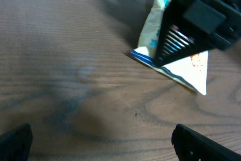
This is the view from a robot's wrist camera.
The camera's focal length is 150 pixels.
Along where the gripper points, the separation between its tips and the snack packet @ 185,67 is 0.144 meters.
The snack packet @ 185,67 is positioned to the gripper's right.
